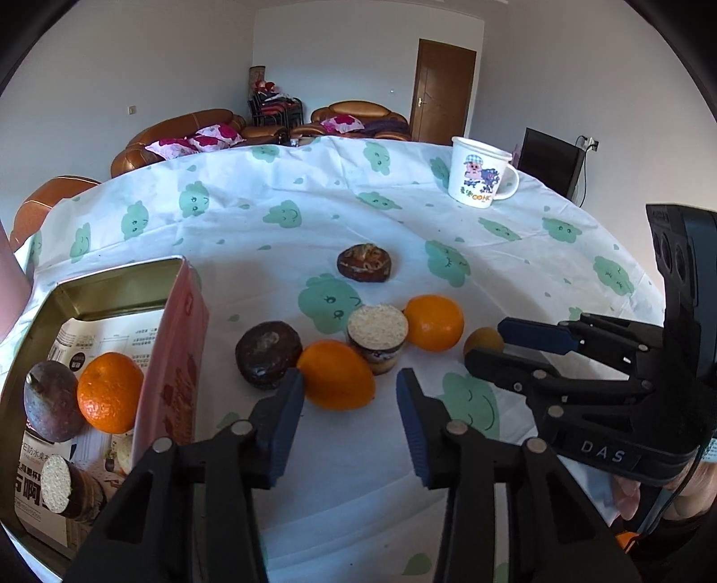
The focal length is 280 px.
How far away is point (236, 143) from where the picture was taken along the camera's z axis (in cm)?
237.4

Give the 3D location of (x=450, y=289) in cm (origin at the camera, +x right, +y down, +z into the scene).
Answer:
(8.1, -1.4, 21.4)

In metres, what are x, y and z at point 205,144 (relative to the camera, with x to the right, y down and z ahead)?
(-1.388, -1.557, 2.014)

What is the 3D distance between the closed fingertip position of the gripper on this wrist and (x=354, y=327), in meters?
0.028

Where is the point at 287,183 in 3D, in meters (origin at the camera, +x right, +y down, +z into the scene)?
(-0.088, -0.171, 0.347)

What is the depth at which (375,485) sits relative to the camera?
108 millimetres

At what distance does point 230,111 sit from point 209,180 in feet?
11.860

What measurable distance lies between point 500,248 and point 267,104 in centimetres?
416.1

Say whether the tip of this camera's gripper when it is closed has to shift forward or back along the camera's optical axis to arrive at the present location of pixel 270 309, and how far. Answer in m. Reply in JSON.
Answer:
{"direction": "forward", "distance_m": 0.058}

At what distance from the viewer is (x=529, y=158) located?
1.469 meters

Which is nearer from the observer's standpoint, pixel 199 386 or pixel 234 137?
pixel 199 386

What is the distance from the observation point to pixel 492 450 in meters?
0.067

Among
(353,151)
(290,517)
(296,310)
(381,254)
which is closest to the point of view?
(290,517)

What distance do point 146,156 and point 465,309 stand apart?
8.606ft

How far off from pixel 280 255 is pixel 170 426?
173 millimetres

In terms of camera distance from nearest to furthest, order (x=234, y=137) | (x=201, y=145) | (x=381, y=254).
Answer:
(x=381, y=254) → (x=201, y=145) → (x=234, y=137)

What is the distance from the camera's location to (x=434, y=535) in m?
0.088

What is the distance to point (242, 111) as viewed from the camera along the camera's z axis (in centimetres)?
305.8

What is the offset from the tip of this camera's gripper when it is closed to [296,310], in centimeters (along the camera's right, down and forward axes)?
(-3.8, -3.2, 5.8)

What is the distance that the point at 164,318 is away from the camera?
112 mm

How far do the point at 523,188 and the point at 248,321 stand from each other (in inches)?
18.41

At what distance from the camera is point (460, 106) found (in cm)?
310.6

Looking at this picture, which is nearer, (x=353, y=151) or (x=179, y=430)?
(x=179, y=430)

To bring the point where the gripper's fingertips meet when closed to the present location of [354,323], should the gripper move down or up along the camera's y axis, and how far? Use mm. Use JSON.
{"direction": "up", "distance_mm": 26}

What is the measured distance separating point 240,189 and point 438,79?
435.1cm

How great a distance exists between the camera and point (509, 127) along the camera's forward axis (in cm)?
218.7

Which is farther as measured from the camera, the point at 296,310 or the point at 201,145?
the point at 201,145
